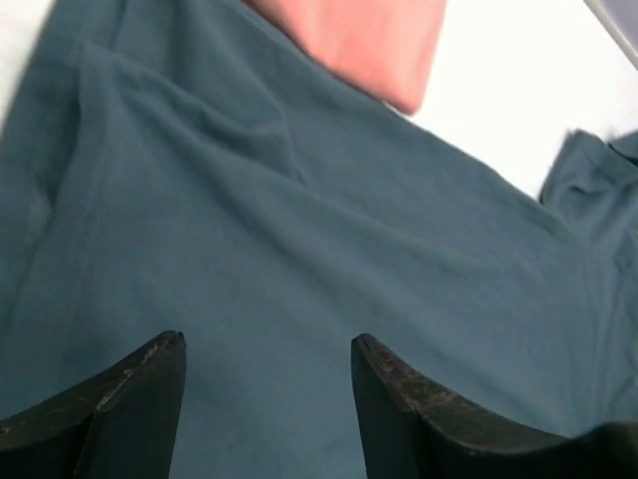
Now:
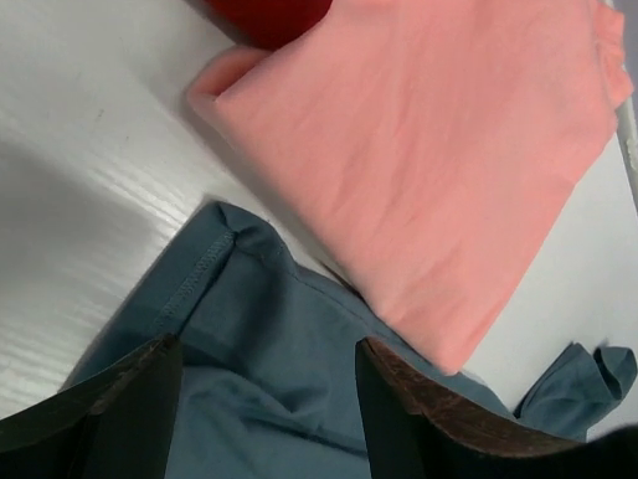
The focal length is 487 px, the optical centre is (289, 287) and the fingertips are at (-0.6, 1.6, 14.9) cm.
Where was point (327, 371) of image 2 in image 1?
[270, 92]
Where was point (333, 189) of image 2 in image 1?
out of view
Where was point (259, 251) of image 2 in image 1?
out of view
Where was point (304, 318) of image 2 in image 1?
[221, 28]
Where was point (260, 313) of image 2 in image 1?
[177, 35]
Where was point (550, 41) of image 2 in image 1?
out of view
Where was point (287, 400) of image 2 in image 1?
[237, 118]
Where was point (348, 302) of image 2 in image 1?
[263, 23]
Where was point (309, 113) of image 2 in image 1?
out of view
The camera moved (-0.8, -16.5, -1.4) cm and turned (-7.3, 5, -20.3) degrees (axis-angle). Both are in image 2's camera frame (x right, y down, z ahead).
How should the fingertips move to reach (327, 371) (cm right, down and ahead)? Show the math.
In image 1: (270, 92)
Lens distortion: small
Corrected for the turn = (270, 92) rotated by (7.3, -5, 20.3) degrees = (310, 15)
Disparity in y = 15 − 371 = -356 px
Pixels from centre = 15 − 287 = -272 px
Depth = (focal length × move down − pixels from centre × move ahead) / disparity = (487 × (-16.5) − (-272) × (-1.4)) / (-356) = (-8035.5 − 380.8) / (-356) = -8416.3 / (-356) = 23.6 cm
Right of the camera = (x − centre x) × depth / focal length = (327 − 289) × 23.6 / 487 = 1.8 cm
Down from the camera = (y − centre y) × depth / focal length = (371 − 287) × 23.6 / 487 = 4.1 cm
Offset = (right, down, depth) − fingertips = (1.8, 4.1, 23.6) − (-0.6, 1.6, 14.9) = (2.4, 2.5, 8.7) cm
Would the fingertips close on that exact spot? no
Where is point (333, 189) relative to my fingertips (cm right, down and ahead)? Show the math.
In image 1: out of view, so can't triangulate
Estimated depth ≈ 18.9 cm
Right of the camera = (x − centre x) × depth / focal length = (333 − 289) × 18.9 / 487 = 1.7 cm
Down from the camera = (y − centre y) × depth / focal length = (189 − 287) × 18.9 / 487 = -3.8 cm
Offset = (right, down, depth) − fingertips = (1.7, -3.8, 18.9) − (-0.6, 1.6, 14.9) = (2.3, -5.4, 4.0) cm
Would the fingertips close on that exact spot? no
